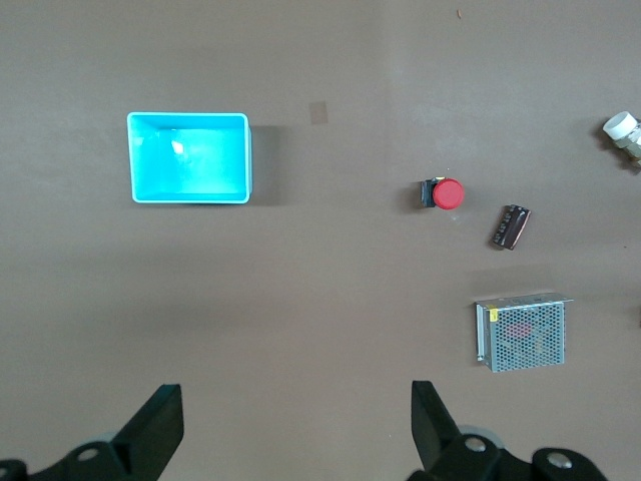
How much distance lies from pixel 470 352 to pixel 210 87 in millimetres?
542

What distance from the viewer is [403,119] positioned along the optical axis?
539mm

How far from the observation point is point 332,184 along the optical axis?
551 mm

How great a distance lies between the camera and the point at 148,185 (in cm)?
50.7

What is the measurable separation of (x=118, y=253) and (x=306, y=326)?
293 mm

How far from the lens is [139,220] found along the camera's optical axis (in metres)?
0.55

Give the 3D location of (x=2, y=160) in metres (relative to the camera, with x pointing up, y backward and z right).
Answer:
(0.116, -0.530, -0.442)

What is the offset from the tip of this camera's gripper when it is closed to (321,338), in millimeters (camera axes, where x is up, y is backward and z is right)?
(-79, -423, 6)

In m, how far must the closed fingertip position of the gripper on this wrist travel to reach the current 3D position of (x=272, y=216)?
0.41

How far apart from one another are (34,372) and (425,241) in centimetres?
61.8

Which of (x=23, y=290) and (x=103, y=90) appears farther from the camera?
(x=23, y=290)

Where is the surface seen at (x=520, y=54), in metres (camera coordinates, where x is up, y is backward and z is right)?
(0.262, -0.529, 0.271)

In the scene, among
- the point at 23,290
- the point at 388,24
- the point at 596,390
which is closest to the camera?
the point at 388,24

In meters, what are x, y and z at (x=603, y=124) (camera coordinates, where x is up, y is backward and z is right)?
(0.171, -0.548, 0.399)

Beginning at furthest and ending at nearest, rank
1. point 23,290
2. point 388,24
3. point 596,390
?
1. point 596,390
2. point 23,290
3. point 388,24

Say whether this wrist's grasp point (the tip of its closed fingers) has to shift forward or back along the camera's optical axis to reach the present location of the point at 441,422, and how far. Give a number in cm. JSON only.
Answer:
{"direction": "back", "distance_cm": 4.7}

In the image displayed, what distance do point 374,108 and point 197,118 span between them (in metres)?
0.23

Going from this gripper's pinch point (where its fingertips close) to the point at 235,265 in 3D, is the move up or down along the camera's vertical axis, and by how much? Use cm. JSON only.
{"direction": "up", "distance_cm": 3.3}

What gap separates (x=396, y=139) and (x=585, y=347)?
441 mm

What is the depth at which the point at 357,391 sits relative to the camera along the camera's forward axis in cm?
60.4

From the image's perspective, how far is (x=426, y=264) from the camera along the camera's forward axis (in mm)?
574

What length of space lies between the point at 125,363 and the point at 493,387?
57.1 cm

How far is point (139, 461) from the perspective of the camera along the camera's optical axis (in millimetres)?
115

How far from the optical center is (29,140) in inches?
20.74

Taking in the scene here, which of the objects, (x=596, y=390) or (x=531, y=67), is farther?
(x=596, y=390)

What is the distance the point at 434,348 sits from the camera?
59.6 cm
